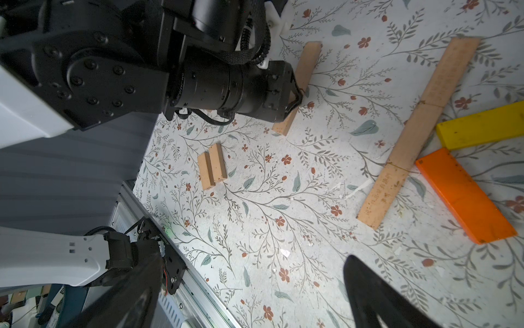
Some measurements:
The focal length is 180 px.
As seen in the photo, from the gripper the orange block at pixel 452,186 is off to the right.
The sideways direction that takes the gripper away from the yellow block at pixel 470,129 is left.
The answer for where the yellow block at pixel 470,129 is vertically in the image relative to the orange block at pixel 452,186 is up.
